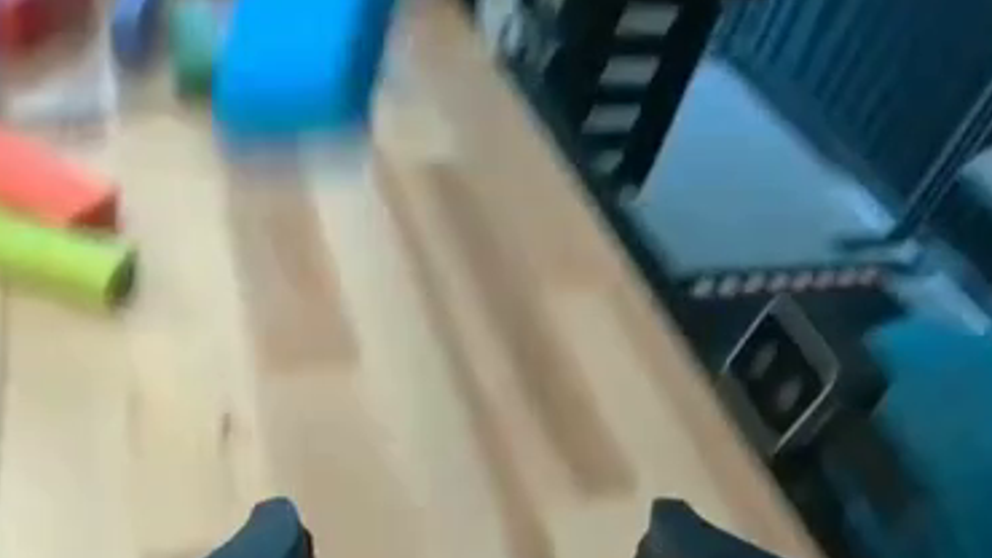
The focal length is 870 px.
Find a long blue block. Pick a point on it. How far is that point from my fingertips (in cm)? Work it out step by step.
Where the fingertips would meet: pixel (472, 549), depth ≈ 11.0 cm
Long blue block: pixel (309, 28), depth ≈ 14.0 cm
Forward = object depth - fingertip depth = 14.0 - 11.0 = 3.0 cm
Right of the fingertips ≈ -2.3 cm
Down from the fingertips ≈ -7.9 cm
Total distance = √(forward² + right² + down²) = √(3.0² + (-2.3)² + (-7.9)²) = 8.8 cm
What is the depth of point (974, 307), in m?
1.932
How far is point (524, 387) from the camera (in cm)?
34.4
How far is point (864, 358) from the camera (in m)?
0.302
